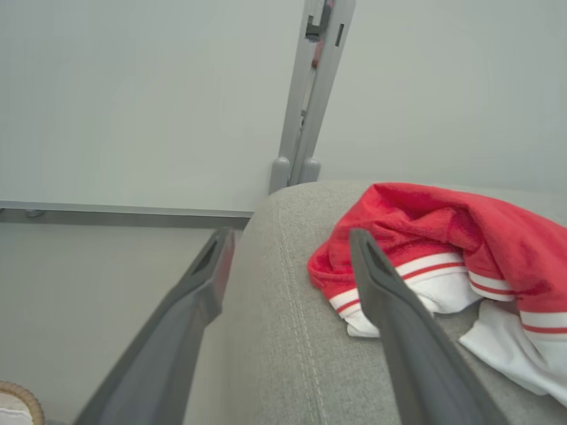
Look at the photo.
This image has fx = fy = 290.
Query: What's the camera's distance to the spot at pixel (507, 389)?
Result: 7 in.
Query: Depth check: which is nearer the camera, the spot at pixel (29, 71) or the spot at pixel (196, 176)?
Result: The spot at pixel (29, 71).
Query: Which sits in front relative to the camera, the spot at pixel (166, 349) or the spot at pixel (546, 52)?
Result: The spot at pixel (166, 349).
Query: Judging from the image, how far is the spot at pixel (546, 52) from the spot at pixel (29, 71)?
Result: 38 in.
Query: What's the distance between the spot at pixel (196, 176) and the spot at pixel (507, 389)?
Result: 24 in.
Query: I need to know: is the spot at pixel (183, 260) over 12 in from the camera?
Result: Yes.
Query: The spot at pixel (450, 352) to the spot at pixel (183, 260), how far?
Result: 26 in.
